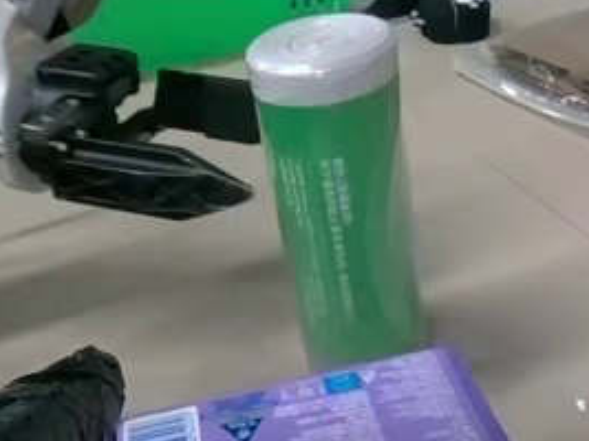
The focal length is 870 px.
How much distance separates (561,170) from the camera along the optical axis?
0.50m

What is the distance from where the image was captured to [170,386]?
36.8 cm

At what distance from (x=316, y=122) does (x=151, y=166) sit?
0.08m

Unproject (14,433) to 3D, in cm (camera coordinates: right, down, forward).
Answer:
(-2.4, 1.9, 7.4)

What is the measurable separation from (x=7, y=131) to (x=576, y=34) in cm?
38.9

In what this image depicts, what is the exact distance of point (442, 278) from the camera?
0.42 metres

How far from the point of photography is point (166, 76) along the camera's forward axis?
396 mm

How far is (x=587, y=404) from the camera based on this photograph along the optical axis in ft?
1.09

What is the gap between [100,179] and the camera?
0.35 m

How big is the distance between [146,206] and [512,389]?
16.6 cm

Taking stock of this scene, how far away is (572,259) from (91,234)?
0.851ft

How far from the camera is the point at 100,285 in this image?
1.457 ft

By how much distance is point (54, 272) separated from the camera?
0.46 metres

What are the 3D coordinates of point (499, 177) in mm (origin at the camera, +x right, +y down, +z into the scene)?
(118, -24, 499)

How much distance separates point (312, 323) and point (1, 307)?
0.18 metres

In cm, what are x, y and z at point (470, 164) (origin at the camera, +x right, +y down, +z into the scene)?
(10.4, -3.2, 51.7)

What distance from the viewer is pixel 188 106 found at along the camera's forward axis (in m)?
0.40

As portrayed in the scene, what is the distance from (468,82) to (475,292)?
25.1 cm
